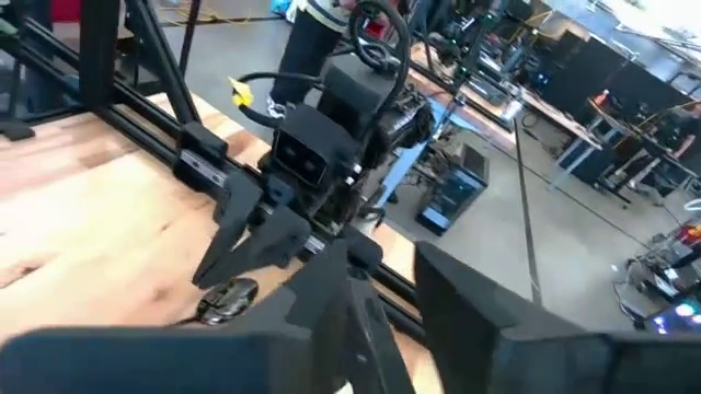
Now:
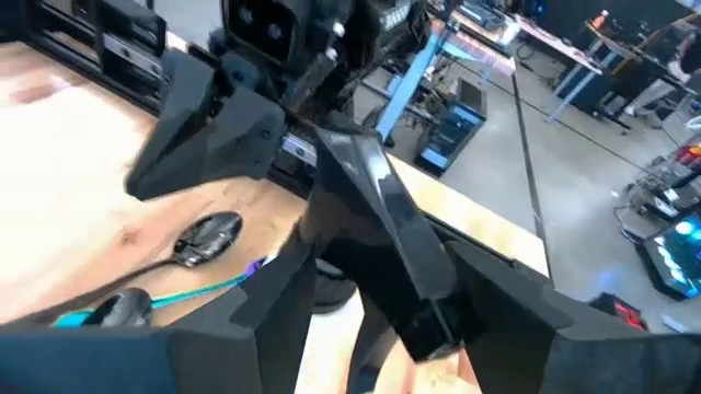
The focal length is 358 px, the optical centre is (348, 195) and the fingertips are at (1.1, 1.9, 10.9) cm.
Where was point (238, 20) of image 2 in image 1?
[283, 152]
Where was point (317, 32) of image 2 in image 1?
[341, 167]
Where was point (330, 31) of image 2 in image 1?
[350, 168]
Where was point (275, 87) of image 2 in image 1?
[304, 201]
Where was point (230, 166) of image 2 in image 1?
[264, 259]
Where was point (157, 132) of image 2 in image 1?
[216, 239]
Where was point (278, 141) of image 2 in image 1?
[302, 242]
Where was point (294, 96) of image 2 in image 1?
[317, 206]
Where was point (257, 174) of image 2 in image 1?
[282, 263]
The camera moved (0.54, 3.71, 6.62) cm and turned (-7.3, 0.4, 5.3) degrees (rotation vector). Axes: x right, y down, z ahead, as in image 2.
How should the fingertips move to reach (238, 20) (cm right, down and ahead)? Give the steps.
Match in image 1: (283, 152)
Lens distortion: small
Corrected for the turn = (283, 152) rotated by (7.3, -0.4, -5.3) degrees = (273, 111)
Disparity in y = 111 - 20 = 91 px
Pixels from centre = 111 - 195 = -84 px
Depth = (focal length * move down - pixels from centre * move ahead) / disparity = (358 * 3.71 - (-84) * 6.62) / 91 = (1328.18 - (-556.08)) / 91 = 1884.26 / 91 = 20.7 cm
Right of the camera ~ -6.5 cm
Down from the camera ~ -10.3 cm
From the fingertips = (right, down, depth) - fingertips = (-6.5, -10.3, 20.7) - (1.1, 1.9, 10.9) = (-7.6, -12.2, 9.8) cm
If I closed now, would that point be between the fingertips? no
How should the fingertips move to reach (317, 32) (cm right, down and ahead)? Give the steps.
Match in image 1: (341, 167)
Lens distortion: small
Corrected for the turn = (341, 167) rotated by (7.3, -0.4, -5.3) degrees = (334, 121)
Disparity in y = 121 - 32 = 89 px
Pixels from centre = 121 - 195 = -74 px
Depth = (focal length * move down - pixels from centre * move ahead) / disparity = (358 * 3.71 - (-74) * 6.62) / 89 = (1328.18 - (-489.88)) / 89 = 1818.06 / 89 = 20.4 cm
Right of the camera = (x - centre x) * depth / focal length = (317 - 348) * 20.4 / 358 = -1.8 cm
Down from the camera = (y - centre y) * depth / focal length = (32 - 195) * 20.4 / 358 = -9.3 cm
From the fingertips = (right, down, depth) - fingertips = (-1.8, -9.3, 20.4) - (1.1, 1.9, 10.9) = (-2.9, -11.2, 9.5) cm
If I closed now, would that point be between the fingertips? no
